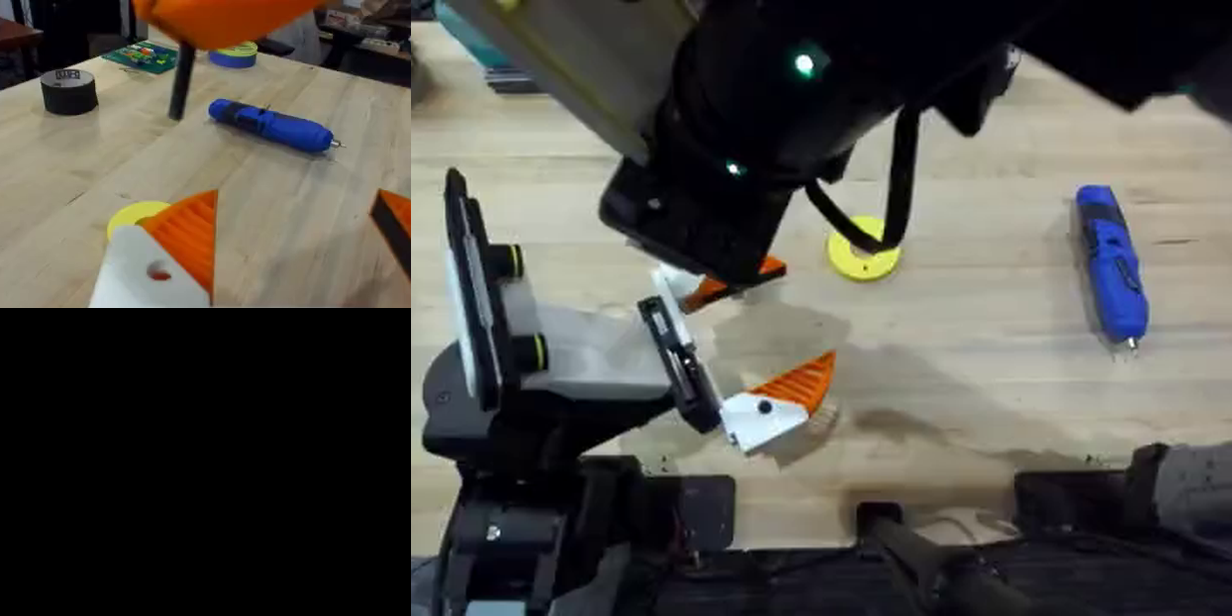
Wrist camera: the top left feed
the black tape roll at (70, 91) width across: 8.2 centimeters
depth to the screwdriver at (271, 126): 55.9 centimeters
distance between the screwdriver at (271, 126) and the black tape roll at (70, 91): 32.0 centimeters
